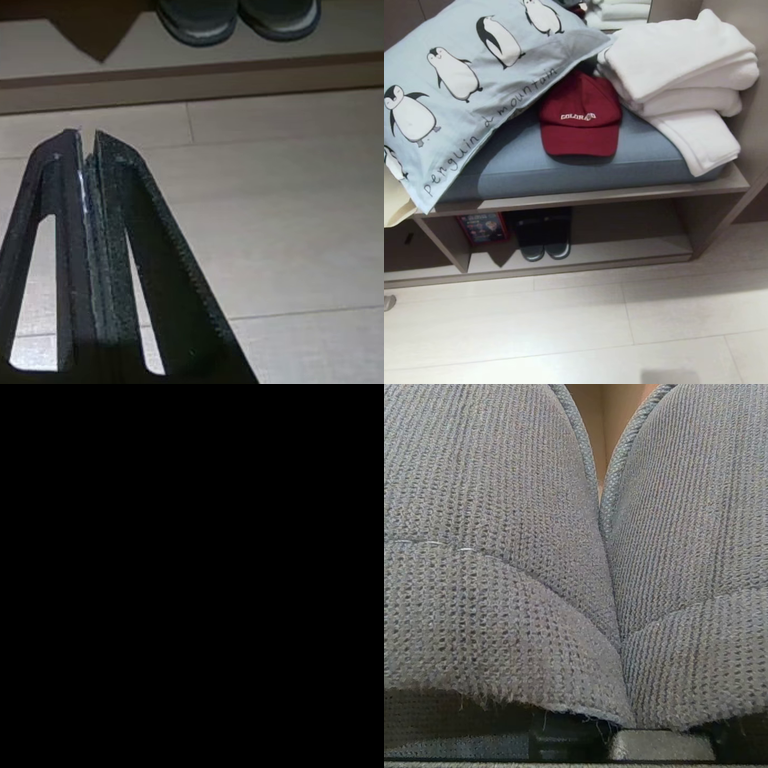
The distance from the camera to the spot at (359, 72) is 85.8 cm.
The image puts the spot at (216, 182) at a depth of 80.9 cm.
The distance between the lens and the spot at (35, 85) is 75.1 cm.
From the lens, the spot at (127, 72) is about 76.6 cm away.
